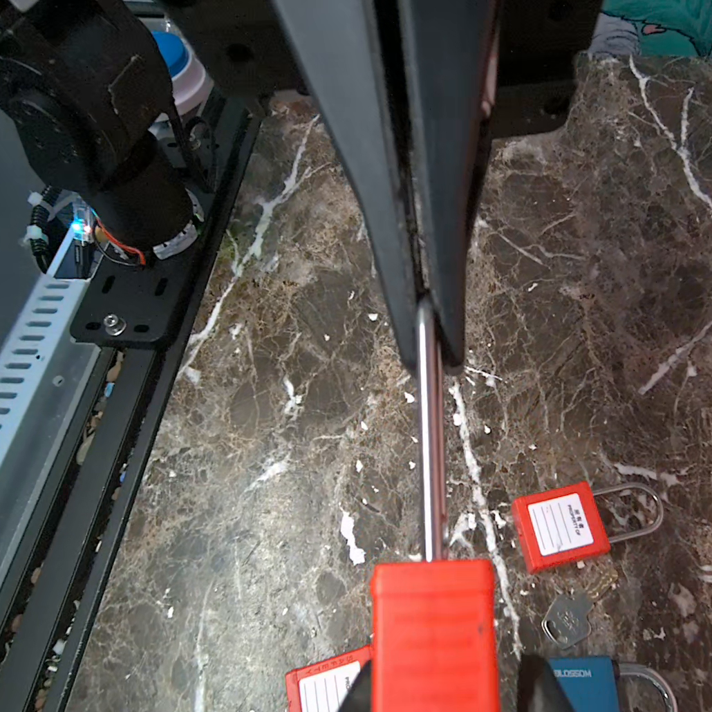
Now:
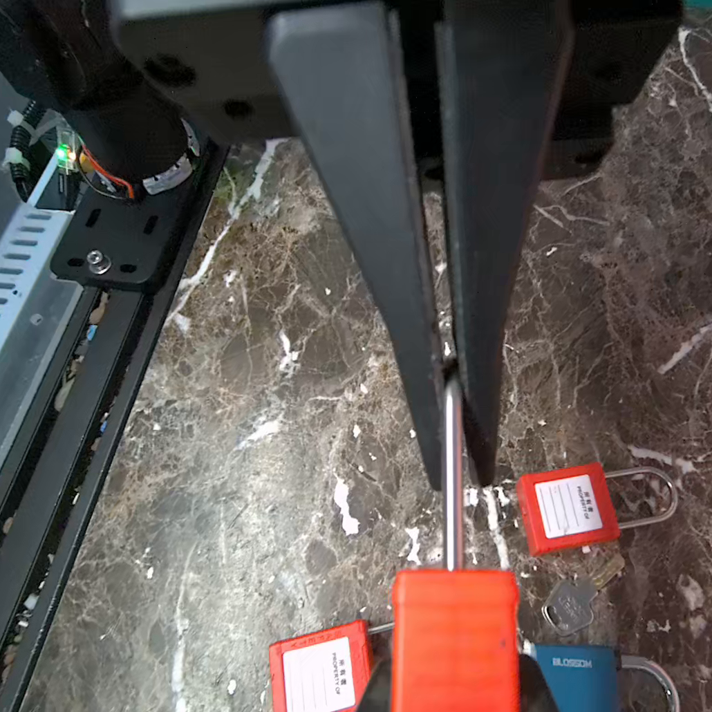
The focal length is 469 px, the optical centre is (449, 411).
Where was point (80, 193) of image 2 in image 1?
[95, 262]
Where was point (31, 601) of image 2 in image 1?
[59, 646]
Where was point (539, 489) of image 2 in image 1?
[532, 509]
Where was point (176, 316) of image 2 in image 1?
[187, 370]
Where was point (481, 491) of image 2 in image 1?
[478, 515]
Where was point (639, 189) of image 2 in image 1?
[611, 224]
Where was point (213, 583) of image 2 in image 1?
[230, 619]
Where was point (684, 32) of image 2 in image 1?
[643, 79]
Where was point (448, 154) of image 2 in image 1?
moved
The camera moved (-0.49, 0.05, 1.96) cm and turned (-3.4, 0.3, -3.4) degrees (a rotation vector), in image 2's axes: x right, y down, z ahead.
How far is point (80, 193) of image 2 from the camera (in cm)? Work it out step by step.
Same point in image 1: (95, 262)
Lens distortion: small, but non-square pixels can throw off triangulation
Depth by eye ≈ 34.2 cm
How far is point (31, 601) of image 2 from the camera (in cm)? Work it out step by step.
Same point in image 1: (59, 646)
Lens distortion: small, but non-square pixels can throw off triangulation
Depth by eye ≈ 24.6 cm
